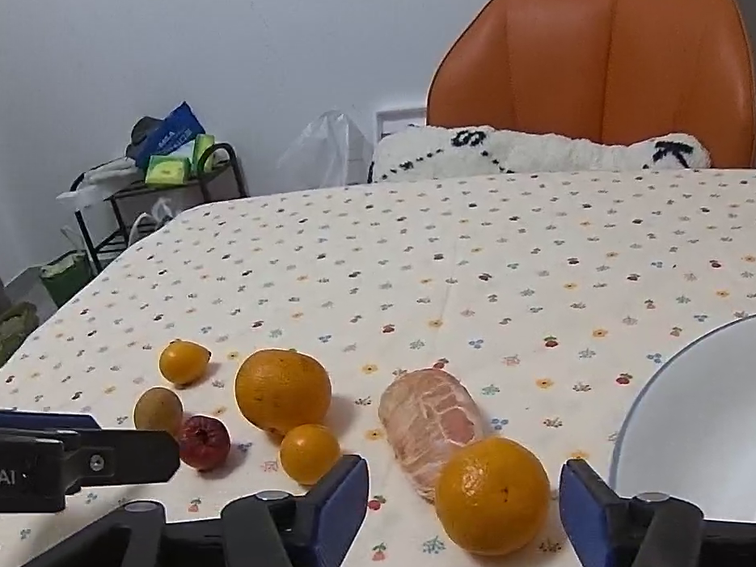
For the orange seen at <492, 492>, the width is 3.8 cm.
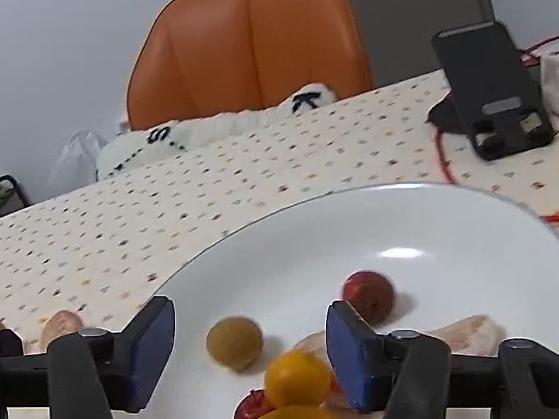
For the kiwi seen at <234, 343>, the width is 2.6 cm.
